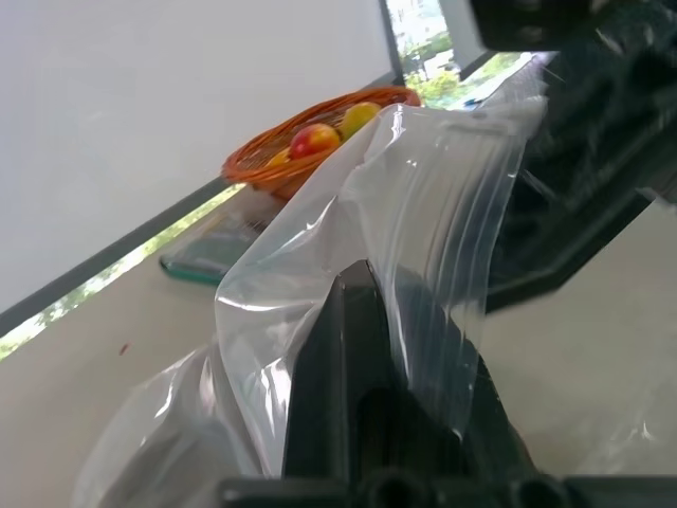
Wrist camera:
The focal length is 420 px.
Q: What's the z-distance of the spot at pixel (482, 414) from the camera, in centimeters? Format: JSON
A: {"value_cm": 6.2}
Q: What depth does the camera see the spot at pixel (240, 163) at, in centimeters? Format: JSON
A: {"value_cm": 55.5}
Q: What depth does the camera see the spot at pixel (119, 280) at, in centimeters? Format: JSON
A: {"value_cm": 51.3}
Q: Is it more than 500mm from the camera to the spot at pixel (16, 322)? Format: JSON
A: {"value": true}
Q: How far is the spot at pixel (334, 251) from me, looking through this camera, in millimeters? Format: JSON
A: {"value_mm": 113}
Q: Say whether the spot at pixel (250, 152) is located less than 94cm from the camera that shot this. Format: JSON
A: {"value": true}
